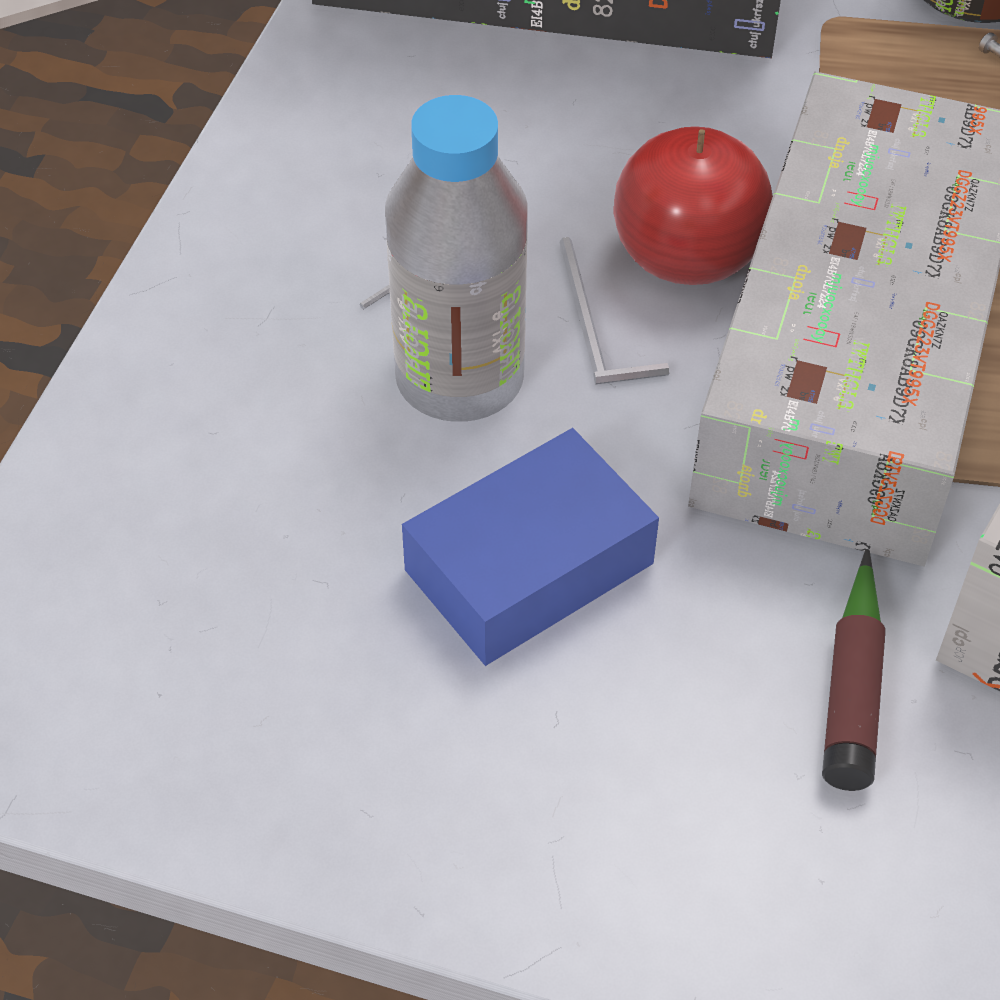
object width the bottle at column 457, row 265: 5 cm.
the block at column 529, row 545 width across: 8 cm.
